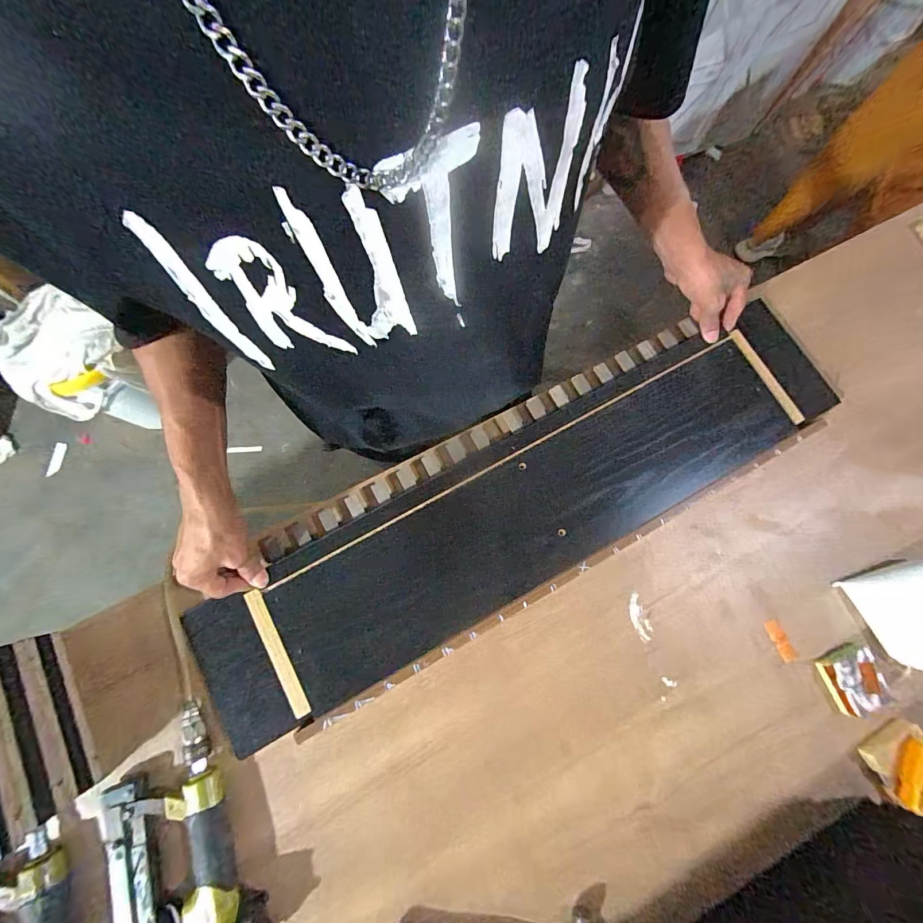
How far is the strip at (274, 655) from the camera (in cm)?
45.8
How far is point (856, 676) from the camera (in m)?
0.482
